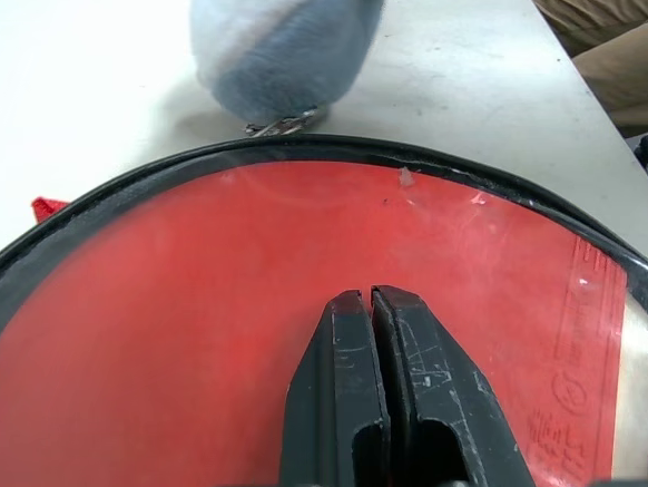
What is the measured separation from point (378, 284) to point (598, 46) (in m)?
0.897

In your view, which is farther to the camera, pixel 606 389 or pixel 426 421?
pixel 606 389

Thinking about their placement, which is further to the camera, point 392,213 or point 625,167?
point 625,167

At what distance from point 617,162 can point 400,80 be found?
11.3 centimetres

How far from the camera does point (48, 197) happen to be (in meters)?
0.171

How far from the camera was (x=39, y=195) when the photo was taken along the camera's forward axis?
0.172 meters

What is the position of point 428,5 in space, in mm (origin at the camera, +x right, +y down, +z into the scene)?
(68, -156, 287)

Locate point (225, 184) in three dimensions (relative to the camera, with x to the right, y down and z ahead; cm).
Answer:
(-3.2, -1.9, 14.6)

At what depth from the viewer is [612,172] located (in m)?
0.192

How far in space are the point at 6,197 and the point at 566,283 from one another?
20.2 centimetres

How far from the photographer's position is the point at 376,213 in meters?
0.141

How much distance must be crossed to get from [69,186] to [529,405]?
0.179m

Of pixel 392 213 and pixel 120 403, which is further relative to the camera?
pixel 392 213

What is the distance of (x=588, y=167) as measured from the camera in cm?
19.7

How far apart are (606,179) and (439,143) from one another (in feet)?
0.244

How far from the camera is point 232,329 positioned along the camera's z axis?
111 mm

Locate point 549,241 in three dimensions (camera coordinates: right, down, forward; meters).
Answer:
(0.070, -0.001, 0.135)

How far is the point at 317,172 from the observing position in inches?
5.95

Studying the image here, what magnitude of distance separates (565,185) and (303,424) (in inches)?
6.97

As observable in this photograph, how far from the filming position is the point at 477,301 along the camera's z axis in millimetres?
117

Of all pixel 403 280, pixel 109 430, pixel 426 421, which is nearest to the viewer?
pixel 426 421

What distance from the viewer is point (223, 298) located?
0.384 feet

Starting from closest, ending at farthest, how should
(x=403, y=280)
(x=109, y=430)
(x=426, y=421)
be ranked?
1. (x=426, y=421)
2. (x=109, y=430)
3. (x=403, y=280)
